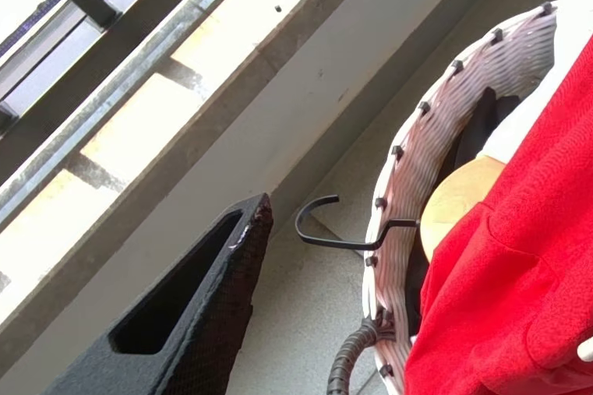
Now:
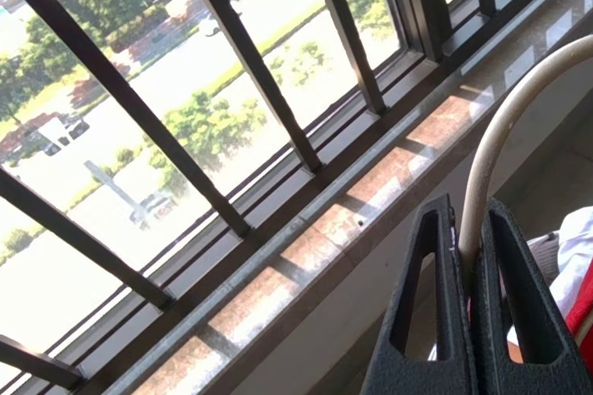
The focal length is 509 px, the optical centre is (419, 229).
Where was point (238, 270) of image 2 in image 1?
[112, 78]
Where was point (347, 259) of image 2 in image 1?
[264, 60]
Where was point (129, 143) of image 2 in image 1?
out of view
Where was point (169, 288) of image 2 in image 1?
[8, 103]
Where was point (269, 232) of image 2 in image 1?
[148, 22]
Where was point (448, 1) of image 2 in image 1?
out of view
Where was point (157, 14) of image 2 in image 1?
out of view
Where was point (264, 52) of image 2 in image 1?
out of view
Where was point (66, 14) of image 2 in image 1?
out of view
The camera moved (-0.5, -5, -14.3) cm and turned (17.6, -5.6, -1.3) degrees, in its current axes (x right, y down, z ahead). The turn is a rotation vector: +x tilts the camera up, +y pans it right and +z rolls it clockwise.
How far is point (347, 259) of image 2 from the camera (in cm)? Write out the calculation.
Match in image 1: (264, 60)
Lens distortion: small
With the camera's turn undone = (264, 60) rotated by (-17.6, 5.6, 1.3) degrees = (326, 222)
Disparity in y = 222 - 259 = -37 px
Pixels from centre = 222 - 229 = -7 px
Depth = (focal length · move down - pixels from centre · move ahead) / disparity = (509 · (-5) - (-7) · (-14.3)) / (-37) = (-2545 - 100.1) / (-37) = -2645.1 / (-37) = 71.5 cm
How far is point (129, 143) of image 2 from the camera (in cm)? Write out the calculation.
Match in image 1: out of view, so can't triangulate
Depth by eye ≈ 56.0 cm
